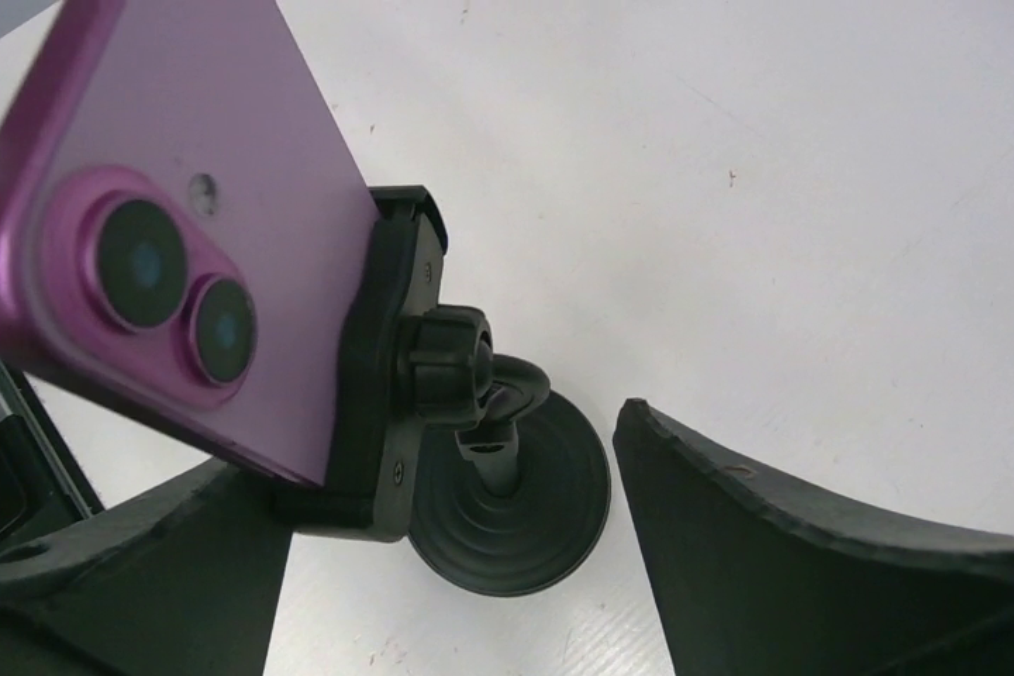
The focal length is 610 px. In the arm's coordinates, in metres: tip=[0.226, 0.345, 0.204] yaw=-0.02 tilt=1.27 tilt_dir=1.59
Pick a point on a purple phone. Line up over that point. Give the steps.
Purple phone: at (166, 217)
Going straight down, the gripper lands at: (458, 415)
Gap right in the picture: about -0.024 m
Gap up in the picture: about 0.001 m
Picture right, in the arm's axes = (cos(yaw), sin(yaw)) = (cos(-0.02), sin(-0.02)) = (1.000, -0.020)
Picture up, in the arm's axes = (-sin(yaw), cos(yaw)) = (0.020, 1.000)
Move = gap right * picture right + gap up * picture up = -0.024 * (1.000, -0.020) + 0.001 * (0.020, 1.000) = (-0.024, 0.001) m
Goal = tip + move = (0.226, 0.345) + (-0.024, 0.001) = (0.202, 0.346) m
Length of the move = sqrt((-0.024)^2 + 0.001^2) = 0.024 m
Lined up to begin with (within 0.02 m)? 0.024 >= 0.02, so no
